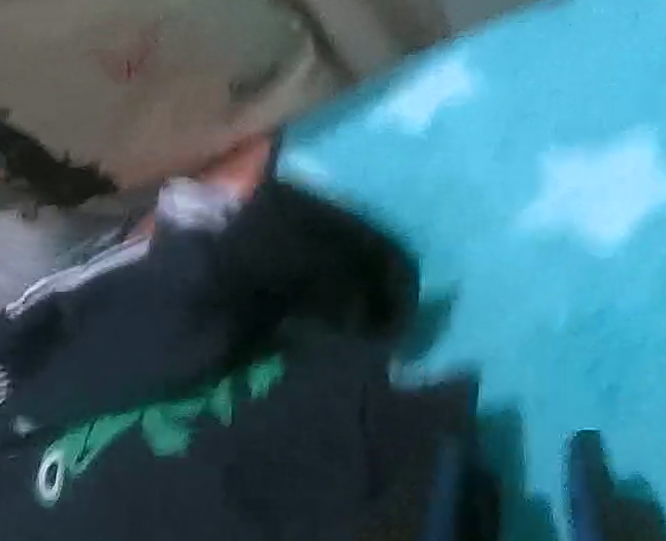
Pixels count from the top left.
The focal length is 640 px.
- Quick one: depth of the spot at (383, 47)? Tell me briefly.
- 34.6 cm, roughly.
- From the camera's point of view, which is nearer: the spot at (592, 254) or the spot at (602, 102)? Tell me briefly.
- The spot at (592, 254) is closer.
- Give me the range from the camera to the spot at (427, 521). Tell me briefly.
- 9.1 cm.
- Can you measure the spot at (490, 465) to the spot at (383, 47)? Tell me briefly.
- ~25.7 cm
